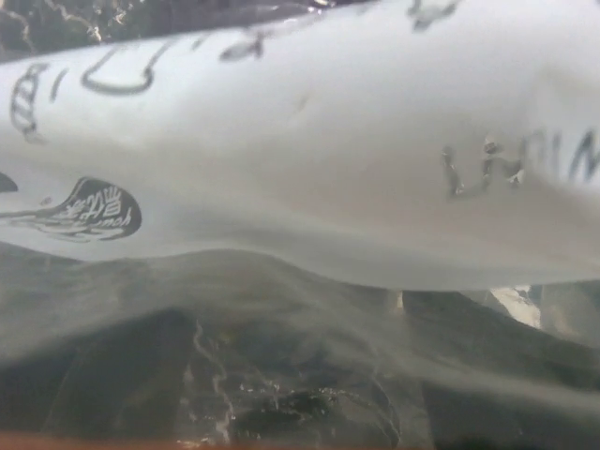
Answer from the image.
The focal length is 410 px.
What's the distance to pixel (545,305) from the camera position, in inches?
6.6 inches.
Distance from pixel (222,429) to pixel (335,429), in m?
0.045 meters.
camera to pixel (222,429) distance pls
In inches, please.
6.2 inches.
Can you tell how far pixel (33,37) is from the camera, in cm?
16.2 centimeters.
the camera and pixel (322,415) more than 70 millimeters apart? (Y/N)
Y.
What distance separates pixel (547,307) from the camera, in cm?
16.9 centimeters.
